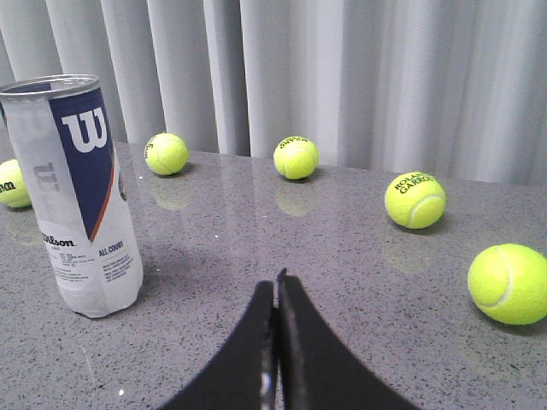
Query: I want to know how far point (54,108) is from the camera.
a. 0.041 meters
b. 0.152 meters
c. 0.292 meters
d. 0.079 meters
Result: c. 0.292 meters
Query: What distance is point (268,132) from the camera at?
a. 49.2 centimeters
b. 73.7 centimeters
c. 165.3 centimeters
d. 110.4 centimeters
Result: b. 73.7 centimeters
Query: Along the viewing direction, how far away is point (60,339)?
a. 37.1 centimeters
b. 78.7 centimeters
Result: a. 37.1 centimeters
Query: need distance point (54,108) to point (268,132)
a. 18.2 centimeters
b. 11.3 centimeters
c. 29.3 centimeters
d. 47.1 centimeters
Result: d. 47.1 centimeters
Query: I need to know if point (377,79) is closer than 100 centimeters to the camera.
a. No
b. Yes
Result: b. Yes
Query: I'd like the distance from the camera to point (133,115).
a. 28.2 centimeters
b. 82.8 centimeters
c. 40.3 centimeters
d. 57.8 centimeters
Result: b. 82.8 centimeters
